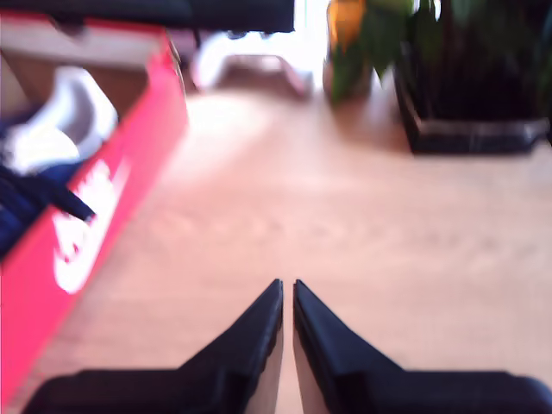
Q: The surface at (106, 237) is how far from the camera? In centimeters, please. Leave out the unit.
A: 32.2
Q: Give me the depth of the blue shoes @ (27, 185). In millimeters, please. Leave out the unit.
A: 259
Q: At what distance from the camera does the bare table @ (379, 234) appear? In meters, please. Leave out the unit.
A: 0.331
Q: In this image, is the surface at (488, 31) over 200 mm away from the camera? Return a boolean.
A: True
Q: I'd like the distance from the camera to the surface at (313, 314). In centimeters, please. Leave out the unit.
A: 10.3
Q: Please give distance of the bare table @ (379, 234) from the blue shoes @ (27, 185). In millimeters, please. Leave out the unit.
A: 263
